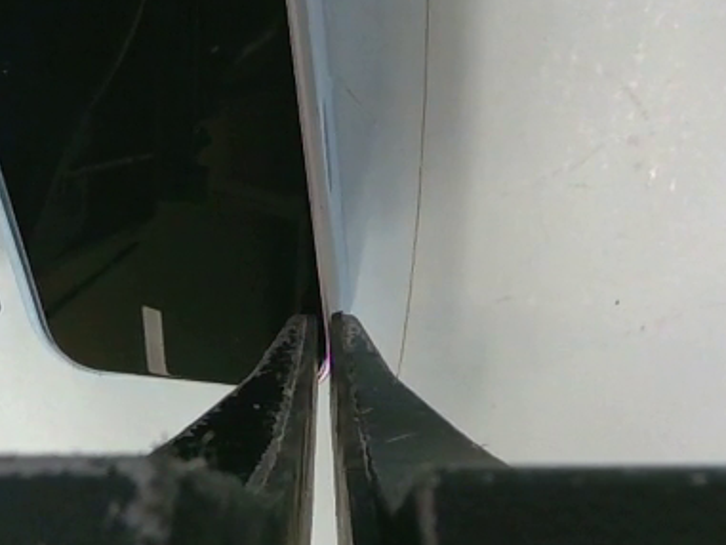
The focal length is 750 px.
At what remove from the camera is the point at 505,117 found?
0.147m

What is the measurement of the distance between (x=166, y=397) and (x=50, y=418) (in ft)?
0.122

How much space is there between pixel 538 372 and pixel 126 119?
107 millimetres

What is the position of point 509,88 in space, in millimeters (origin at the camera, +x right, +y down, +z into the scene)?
(28, -36, 145)

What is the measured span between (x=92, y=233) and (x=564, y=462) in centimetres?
12.4

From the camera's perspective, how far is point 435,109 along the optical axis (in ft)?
0.487

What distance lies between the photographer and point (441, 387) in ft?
0.592

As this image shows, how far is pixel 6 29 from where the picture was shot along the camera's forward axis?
14.5 cm

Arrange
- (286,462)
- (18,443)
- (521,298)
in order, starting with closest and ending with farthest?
(286,462), (521,298), (18,443)

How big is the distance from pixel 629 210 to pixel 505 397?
2.10 inches

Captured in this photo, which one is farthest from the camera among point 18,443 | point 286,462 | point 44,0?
point 18,443

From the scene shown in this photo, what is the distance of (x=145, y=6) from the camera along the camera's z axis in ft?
0.451

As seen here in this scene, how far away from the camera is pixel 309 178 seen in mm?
149

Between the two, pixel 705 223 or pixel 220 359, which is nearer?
pixel 705 223

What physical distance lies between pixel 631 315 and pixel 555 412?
3.1cm

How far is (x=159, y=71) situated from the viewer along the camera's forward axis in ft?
0.471

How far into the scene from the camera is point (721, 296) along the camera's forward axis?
159mm

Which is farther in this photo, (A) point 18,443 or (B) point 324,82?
(A) point 18,443

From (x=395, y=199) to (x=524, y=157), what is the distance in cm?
2.8

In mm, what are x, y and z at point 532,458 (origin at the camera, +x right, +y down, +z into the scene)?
(41, 45, 186)

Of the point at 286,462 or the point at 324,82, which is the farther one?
the point at 324,82

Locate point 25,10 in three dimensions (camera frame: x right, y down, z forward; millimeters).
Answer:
(-67, -52, 142)

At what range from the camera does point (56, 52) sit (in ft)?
0.477
